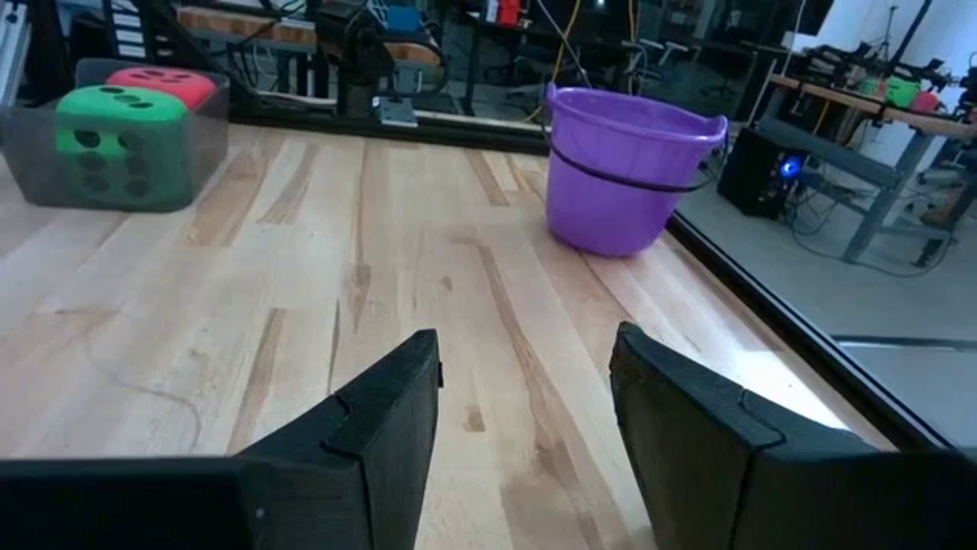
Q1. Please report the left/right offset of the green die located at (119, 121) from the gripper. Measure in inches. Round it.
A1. 11in to the left, roughly.

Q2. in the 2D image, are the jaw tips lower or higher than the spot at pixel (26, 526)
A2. In the 2D image, the jaw tips appear higher than the spot at pixel (26, 526).

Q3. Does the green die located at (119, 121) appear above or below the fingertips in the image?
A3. The green die located at (119, 121) appears above the fingertips in the image.

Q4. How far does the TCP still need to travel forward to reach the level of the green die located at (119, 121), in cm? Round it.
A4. Close to 30cm.

